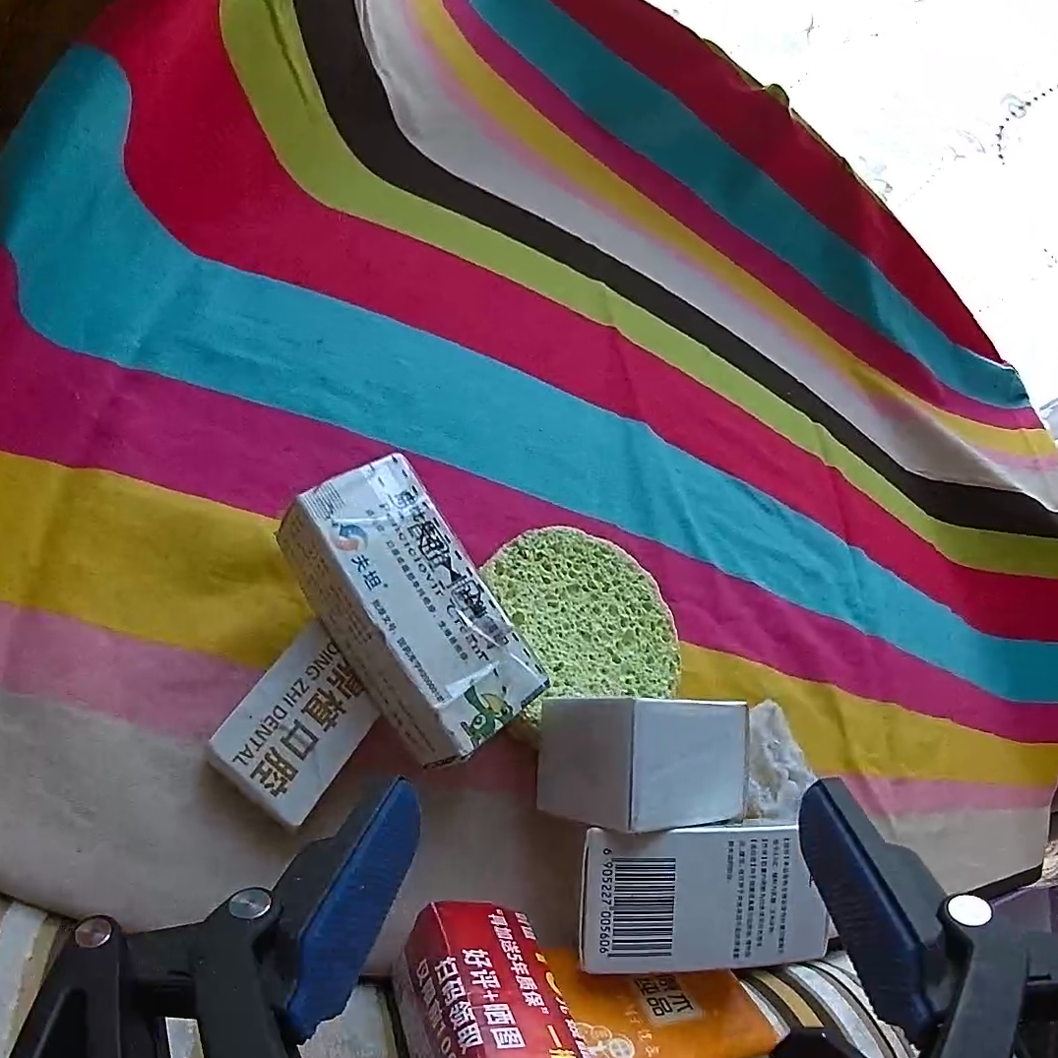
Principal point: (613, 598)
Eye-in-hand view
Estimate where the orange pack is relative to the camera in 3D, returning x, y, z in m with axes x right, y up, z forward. [0.016, -0.109, 0.134]
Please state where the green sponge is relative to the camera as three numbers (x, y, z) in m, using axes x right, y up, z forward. [-0.007, 0.000, 0.197]
